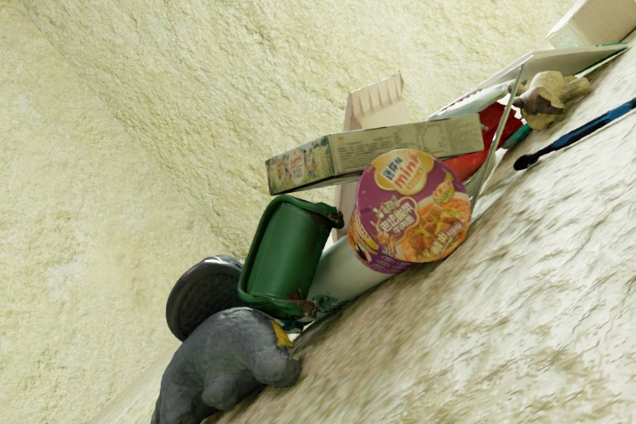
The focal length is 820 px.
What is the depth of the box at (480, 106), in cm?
107.4
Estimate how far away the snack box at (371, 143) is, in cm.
88.8
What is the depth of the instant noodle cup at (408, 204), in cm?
79.5
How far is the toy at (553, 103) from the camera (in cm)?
103.5
